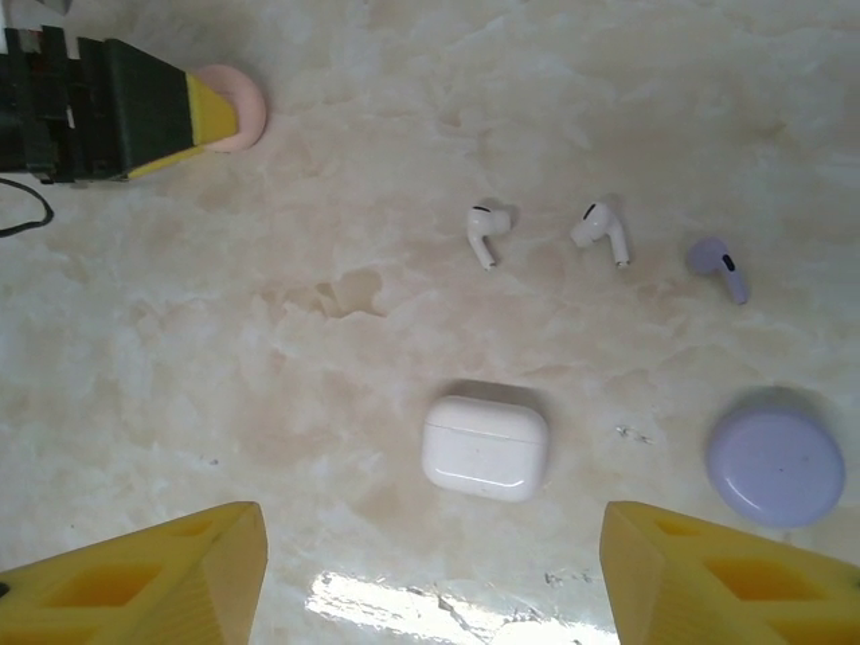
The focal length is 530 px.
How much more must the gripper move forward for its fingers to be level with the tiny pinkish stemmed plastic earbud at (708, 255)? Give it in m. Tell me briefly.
It's 0.155m.
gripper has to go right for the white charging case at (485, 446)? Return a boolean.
True
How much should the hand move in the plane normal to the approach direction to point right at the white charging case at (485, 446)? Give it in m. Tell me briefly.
Shift 0.025m to the right and 0.082m down.
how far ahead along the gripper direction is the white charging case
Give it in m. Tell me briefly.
I'd say 0.126m.
